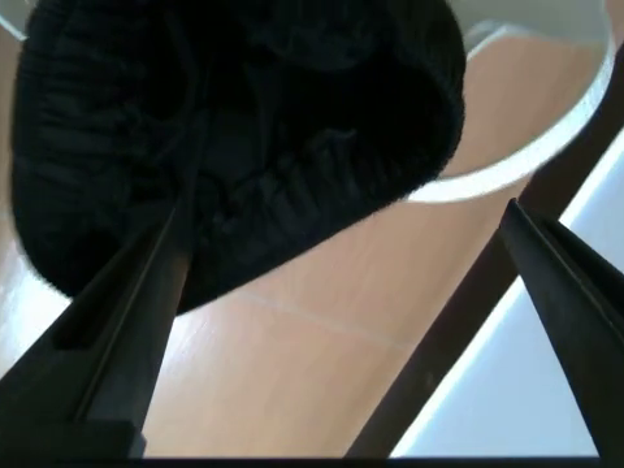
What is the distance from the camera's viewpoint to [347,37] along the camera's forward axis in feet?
0.55

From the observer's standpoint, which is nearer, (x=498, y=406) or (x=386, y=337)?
(x=498, y=406)

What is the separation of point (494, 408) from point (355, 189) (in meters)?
0.55

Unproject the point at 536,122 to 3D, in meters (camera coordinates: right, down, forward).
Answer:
(0.333, -0.165, 0.613)

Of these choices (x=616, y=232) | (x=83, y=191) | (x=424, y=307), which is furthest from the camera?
(x=424, y=307)

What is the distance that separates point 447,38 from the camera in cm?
15.9

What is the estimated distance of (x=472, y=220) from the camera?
0.67 m

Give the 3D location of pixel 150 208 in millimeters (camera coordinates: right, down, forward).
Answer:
(-77, -12, 203)

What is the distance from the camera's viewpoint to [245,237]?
0.675 feet

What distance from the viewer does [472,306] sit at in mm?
688

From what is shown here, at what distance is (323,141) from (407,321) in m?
0.60

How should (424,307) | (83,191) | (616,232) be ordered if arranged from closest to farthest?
(83,191)
(616,232)
(424,307)

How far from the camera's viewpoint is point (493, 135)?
613 mm

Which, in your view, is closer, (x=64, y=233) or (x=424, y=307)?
(x=64, y=233)

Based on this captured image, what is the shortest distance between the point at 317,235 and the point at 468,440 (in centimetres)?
57.0

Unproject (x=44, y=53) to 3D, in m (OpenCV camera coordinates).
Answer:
(-0.096, -0.065, 0.151)

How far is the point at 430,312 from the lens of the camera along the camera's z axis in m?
0.73

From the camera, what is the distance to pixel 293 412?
0.78m

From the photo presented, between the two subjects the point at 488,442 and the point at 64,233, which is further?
the point at 488,442

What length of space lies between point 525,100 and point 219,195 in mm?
557

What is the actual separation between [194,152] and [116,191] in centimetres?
3.9

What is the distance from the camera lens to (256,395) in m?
0.75

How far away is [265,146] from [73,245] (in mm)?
113
